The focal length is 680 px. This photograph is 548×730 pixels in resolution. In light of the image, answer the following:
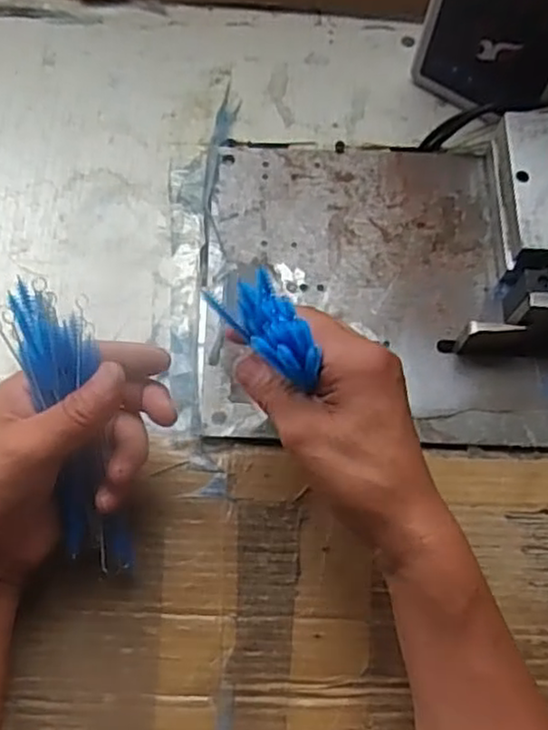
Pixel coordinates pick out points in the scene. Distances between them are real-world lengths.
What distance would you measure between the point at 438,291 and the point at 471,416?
94 mm

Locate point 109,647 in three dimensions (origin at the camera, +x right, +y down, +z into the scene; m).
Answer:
(-0.096, 0.164, 0.375)

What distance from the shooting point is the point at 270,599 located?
393 millimetres

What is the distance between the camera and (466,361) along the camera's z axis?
461 millimetres

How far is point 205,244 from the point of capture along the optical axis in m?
0.493

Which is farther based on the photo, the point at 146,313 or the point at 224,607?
the point at 146,313

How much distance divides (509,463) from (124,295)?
11.02 inches

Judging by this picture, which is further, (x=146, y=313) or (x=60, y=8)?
(x=60, y=8)

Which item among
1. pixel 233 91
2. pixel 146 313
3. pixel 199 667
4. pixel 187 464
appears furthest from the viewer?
pixel 233 91

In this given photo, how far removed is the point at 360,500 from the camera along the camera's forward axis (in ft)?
1.045

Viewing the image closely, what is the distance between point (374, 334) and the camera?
465 mm

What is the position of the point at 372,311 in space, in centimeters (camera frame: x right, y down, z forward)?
(6.6, -3.4, 47.4)

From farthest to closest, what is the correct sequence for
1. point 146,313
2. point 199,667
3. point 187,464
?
point 146,313, point 187,464, point 199,667

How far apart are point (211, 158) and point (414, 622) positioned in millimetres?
355

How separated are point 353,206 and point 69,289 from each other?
0.211 m

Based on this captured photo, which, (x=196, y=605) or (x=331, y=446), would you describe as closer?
(x=331, y=446)

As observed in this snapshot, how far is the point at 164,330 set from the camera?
0.469 m

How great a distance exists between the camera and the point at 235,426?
432mm

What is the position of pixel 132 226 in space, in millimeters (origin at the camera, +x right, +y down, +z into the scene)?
(-104, -98, 506)

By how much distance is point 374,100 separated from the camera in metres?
0.570

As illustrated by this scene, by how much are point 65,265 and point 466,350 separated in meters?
0.284

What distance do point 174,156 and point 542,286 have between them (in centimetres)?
28.0

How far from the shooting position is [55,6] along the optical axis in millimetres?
594
